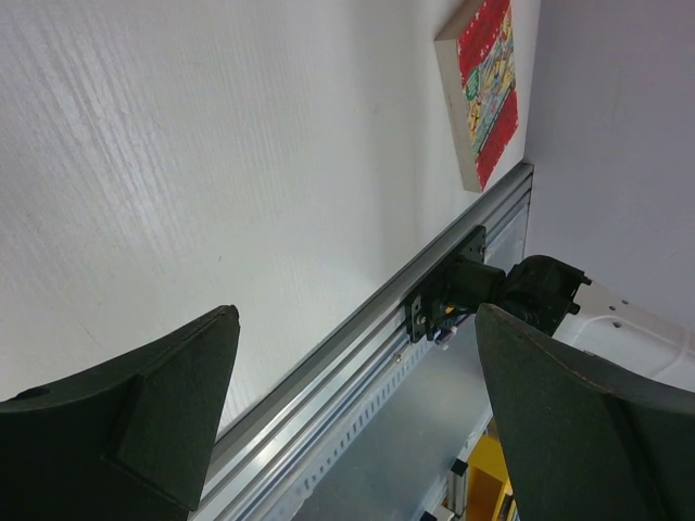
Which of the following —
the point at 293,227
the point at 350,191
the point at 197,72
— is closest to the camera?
the point at 197,72

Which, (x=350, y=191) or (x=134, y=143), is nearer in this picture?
(x=134, y=143)

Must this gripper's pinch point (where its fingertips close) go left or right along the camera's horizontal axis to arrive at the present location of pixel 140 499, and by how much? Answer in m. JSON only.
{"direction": "left", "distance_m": 0.043}

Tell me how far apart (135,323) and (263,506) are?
0.748ft

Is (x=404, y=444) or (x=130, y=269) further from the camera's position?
(x=404, y=444)

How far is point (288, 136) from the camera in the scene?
0.280 metres

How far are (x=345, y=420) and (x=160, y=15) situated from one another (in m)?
0.381

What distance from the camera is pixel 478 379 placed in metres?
0.823

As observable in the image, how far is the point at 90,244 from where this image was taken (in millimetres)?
201

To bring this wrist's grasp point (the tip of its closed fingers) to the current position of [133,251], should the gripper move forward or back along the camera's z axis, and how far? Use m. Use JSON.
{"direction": "forward", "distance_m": 0.069}

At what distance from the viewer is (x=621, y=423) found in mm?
66

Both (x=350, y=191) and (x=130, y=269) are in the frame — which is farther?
(x=350, y=191)

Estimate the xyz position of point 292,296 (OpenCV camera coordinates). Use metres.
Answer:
(-0.047, 0.028, 0.328)

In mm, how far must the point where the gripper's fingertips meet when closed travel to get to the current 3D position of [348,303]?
245

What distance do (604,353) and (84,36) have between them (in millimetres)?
494

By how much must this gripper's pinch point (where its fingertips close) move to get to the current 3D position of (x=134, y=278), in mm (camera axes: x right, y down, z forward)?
(-117, -10, 74)

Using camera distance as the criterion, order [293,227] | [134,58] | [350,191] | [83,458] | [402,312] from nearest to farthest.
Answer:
[83,458] → [134,58] → [293,227] → [350,191] → [402,312]

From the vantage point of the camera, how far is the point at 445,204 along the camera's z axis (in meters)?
0.498

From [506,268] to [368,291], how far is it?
0.425 m

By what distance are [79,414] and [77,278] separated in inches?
6.38

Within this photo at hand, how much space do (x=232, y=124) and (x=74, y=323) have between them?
0.134 m

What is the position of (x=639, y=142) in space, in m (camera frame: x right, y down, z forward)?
(0.417, -0.173, 0.612)

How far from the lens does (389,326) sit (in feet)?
1.534

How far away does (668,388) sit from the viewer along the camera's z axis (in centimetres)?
7.9

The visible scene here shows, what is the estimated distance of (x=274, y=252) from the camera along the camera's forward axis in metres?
0.300

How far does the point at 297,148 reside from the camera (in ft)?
0.947

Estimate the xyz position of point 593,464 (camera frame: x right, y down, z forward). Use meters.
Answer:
(0.043, 0.036, 0.075)
